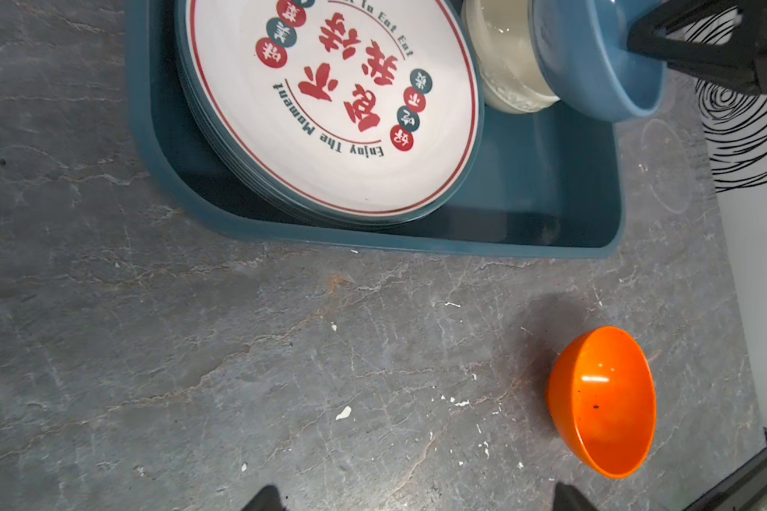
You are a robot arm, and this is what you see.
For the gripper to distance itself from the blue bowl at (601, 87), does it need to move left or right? left
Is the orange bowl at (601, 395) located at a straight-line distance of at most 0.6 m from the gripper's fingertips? yes
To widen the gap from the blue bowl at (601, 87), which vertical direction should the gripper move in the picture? down
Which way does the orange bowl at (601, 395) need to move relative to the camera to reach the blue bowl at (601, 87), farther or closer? closer
